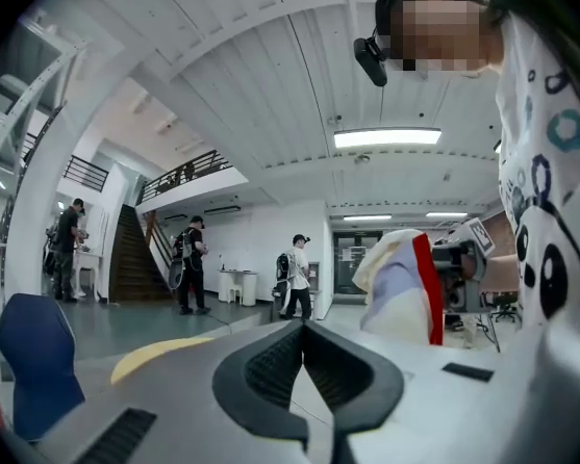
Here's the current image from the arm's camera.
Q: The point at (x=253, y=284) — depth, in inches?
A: The camera is 130.9 in from the point at (x=253, y=284).
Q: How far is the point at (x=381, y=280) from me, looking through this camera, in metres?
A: It's 0.190 m away.
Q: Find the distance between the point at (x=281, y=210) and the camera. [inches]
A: About 157.0 in.
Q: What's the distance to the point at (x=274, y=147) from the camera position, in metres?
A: The point at (x=274, y=147) sits about 2.317 m away.
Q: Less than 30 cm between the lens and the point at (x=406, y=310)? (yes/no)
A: Yes
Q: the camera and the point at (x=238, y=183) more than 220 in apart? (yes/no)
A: No
